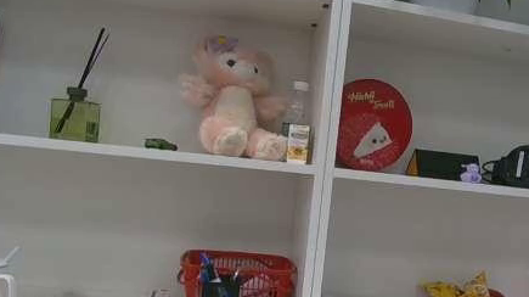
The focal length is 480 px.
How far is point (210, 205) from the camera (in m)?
1.064
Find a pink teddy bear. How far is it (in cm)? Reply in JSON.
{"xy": [231, 89], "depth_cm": 94.8}
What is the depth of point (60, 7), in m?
0.967
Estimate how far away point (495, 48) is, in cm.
106.0
